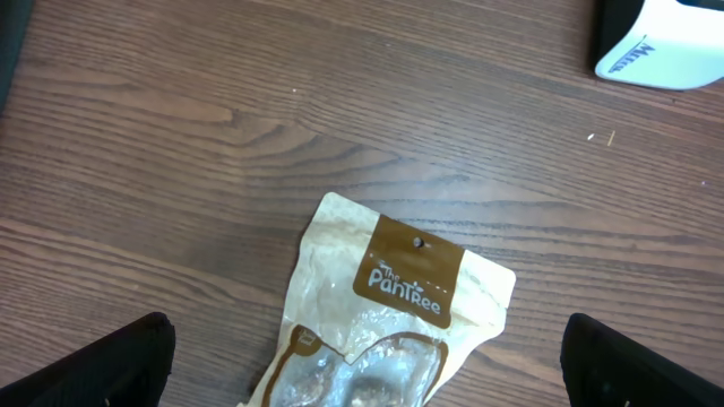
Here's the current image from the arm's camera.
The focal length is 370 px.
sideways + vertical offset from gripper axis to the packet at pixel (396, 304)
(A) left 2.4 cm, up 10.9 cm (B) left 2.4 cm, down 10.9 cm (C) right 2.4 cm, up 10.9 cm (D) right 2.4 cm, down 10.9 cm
D

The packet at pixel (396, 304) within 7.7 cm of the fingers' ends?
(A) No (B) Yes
A

